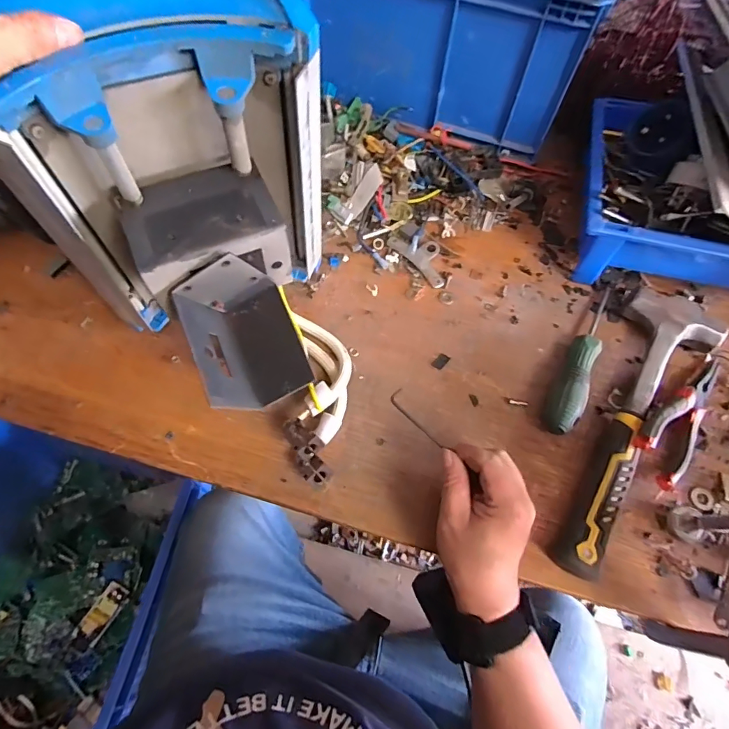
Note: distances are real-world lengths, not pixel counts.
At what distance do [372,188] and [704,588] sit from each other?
1.662ft

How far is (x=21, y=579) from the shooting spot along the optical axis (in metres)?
0.817

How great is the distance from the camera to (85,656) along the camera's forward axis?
76.4cm

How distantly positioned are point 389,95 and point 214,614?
2.204 feet

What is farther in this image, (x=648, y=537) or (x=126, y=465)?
(x=126, y=465)

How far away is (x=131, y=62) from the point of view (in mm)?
270

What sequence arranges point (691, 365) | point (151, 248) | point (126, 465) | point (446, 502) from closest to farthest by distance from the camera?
point (151, 248)
point (446, 502)
point (691, 365)
point (126, 465)

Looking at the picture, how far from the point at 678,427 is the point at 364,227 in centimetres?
38.6

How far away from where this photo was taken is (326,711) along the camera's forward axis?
1.034ft

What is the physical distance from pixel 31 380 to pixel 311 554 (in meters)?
0.734

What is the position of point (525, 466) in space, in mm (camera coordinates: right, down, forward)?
(152, 97, 425)

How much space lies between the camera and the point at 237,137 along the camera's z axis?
1.013 ft

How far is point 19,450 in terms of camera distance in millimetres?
862

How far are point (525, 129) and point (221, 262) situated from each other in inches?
17.30

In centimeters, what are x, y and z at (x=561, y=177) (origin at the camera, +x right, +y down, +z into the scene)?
(25.1, -23.9, 57.1)

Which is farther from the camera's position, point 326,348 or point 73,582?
point 73,582

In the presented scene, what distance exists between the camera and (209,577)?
51.1 centimetres

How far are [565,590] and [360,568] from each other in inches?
27.09

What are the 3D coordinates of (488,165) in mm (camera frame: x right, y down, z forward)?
(158, -255, 571)

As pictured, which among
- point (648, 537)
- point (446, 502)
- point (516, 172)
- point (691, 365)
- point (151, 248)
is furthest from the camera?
point (516, 172)

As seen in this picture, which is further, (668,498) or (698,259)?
(698,259)

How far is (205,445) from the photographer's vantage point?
0.422 metres

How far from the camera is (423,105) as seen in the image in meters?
0.574
